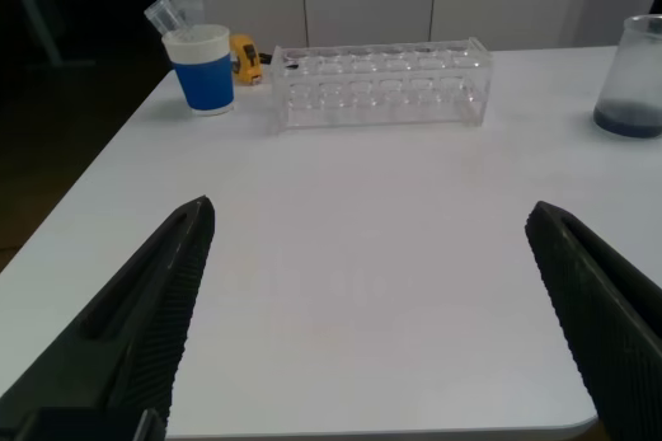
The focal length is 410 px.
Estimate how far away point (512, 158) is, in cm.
40.8
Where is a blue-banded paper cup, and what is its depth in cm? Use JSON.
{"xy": [196, 48], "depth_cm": 46.2}
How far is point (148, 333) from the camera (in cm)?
7.8
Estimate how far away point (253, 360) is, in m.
0.249
